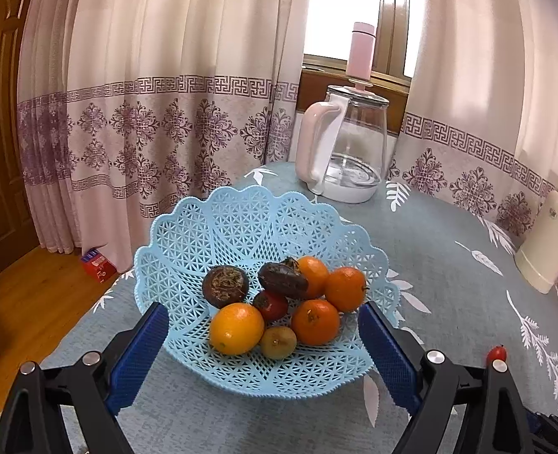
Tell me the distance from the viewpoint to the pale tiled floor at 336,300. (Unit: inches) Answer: Pale tiled floor not visible
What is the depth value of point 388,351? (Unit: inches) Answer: 3.1
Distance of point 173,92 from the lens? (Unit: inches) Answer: 24.7
